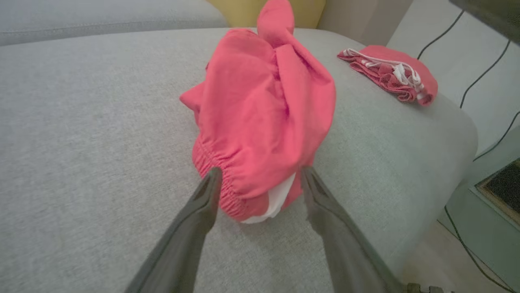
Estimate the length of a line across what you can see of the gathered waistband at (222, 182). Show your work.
Actual span ≈ 6.2 cm
Edge pixels: (196, 140), (245, 217)
Apparent span = √((245 - 196)² + (217 - 140)²) = 91 px
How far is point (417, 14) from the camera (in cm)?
69.6
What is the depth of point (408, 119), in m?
0.310
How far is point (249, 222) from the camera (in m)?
0.130
